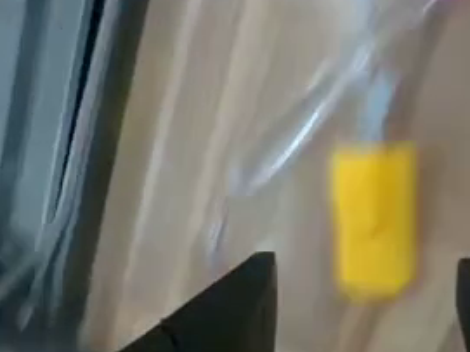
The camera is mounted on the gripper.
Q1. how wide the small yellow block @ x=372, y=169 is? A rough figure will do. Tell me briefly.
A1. About 0.03 m across.

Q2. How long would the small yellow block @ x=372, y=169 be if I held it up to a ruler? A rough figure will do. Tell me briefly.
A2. 0.06 m, roughly.

